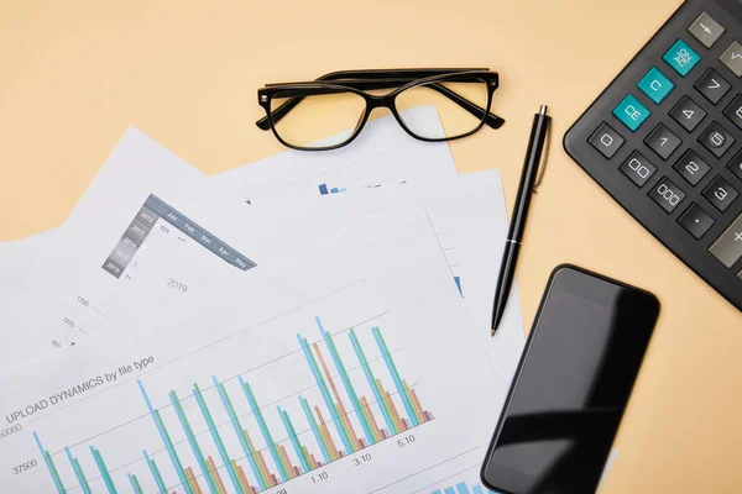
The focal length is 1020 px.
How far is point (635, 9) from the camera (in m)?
0.595
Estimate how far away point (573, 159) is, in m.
0.589
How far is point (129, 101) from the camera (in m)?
0.613
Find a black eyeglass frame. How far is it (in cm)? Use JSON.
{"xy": [380, 101], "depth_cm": 59.3}
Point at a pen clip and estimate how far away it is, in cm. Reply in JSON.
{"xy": [544, 157], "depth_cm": 59.7}
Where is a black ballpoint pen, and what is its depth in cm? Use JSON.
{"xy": [520, 214], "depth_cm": 59.2}
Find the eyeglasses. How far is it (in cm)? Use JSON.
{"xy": [365, 96], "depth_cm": 59.2}
